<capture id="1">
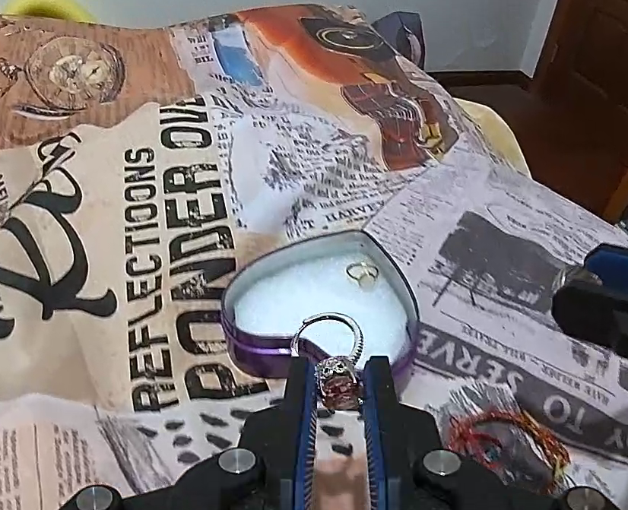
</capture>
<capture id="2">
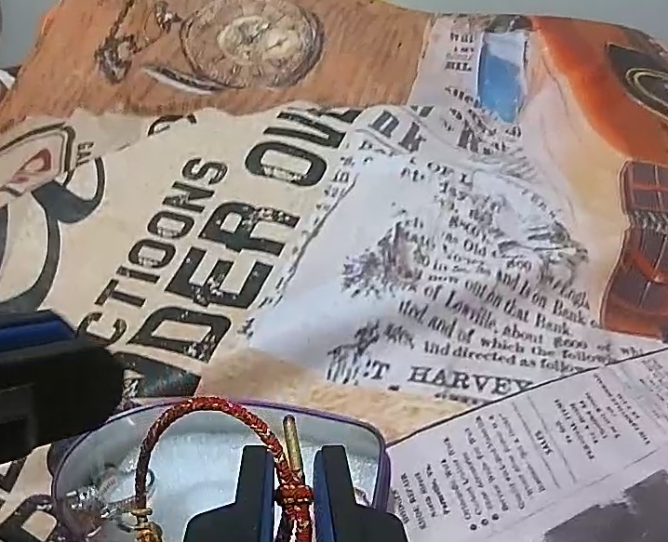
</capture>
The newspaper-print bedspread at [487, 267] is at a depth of 25.0 cm.
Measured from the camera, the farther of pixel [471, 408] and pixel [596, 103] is pixel [596, 103].
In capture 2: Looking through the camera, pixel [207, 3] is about 50.8 cm away.
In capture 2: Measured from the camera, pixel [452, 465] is 18.5 cm away.
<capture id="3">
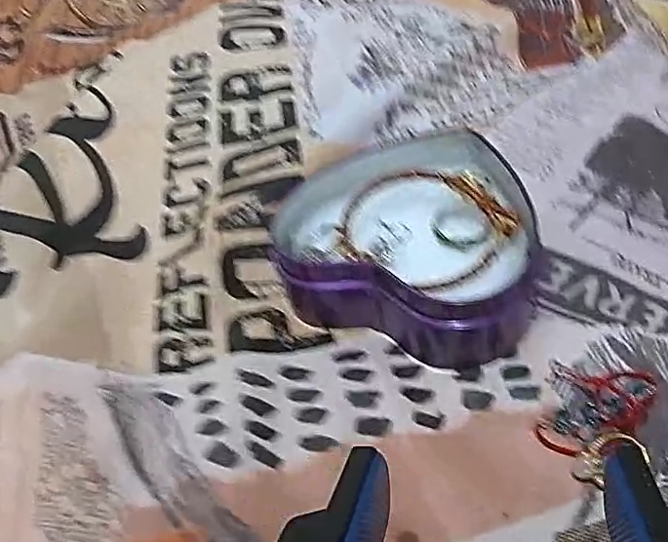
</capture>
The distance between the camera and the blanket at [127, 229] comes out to 27.0 cm.
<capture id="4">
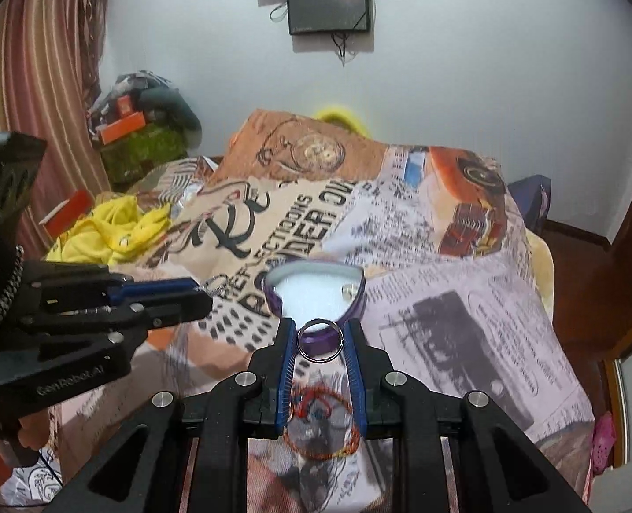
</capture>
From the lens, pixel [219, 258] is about 32.2 cm away.
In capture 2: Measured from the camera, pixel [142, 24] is 49.4 cm away.
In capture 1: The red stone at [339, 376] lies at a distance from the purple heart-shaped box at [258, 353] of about 10.8 cm.
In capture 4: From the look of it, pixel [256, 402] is 7.0 cm from the camera.
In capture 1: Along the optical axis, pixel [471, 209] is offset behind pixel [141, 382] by 11.9 cm.
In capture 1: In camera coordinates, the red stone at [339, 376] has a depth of 12.2 cm.
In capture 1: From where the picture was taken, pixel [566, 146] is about 174.7 cm away.
